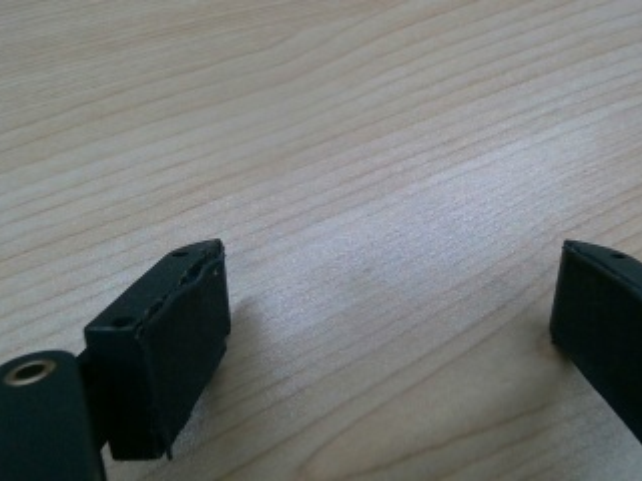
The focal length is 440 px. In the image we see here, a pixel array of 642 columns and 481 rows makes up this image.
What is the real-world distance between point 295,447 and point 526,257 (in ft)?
0.242

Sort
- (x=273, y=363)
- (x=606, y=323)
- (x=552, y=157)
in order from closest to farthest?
(x=606, y=323), (x=273, y=363), (x=552, y=157)

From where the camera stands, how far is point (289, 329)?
106 millimetres

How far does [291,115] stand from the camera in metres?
0.139

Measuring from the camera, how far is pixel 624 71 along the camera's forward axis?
141 mm

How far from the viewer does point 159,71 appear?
0.497ft

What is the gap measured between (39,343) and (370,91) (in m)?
0.117

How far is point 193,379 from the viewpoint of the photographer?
78 mm

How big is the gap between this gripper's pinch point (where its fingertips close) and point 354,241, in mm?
11

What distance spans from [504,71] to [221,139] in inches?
3.80

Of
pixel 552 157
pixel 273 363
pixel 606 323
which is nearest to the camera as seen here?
pixel 606 323

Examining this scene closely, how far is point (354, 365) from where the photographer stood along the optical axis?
0.101 metres

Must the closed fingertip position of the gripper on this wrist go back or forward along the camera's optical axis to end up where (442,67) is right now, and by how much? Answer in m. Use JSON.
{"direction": "forward", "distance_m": 0.033}

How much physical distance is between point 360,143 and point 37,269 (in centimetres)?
9.5

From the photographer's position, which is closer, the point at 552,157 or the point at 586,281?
the point at 586,281

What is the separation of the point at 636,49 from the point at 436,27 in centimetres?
7.1

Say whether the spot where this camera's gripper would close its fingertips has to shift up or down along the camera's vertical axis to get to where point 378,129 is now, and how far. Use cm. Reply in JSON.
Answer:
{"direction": "up", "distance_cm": 4.2}

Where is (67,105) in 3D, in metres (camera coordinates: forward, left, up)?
(0.146, 0.082, 0.044)

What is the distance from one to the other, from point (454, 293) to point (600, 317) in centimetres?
3.8

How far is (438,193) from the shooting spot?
4.80 inches

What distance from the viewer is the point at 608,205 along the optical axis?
0.383 ft

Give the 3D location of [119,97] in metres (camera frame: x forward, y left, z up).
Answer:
(0.146, 0.066, 0.047)

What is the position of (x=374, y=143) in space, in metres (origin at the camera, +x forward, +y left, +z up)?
(0.132, -0.016, 0.030)

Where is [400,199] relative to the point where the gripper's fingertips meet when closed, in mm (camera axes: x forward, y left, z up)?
(9, -6, 19)

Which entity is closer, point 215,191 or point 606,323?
point 606,323

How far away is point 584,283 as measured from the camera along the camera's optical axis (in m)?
0.077

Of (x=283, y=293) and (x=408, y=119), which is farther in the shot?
(x=408, y=119)
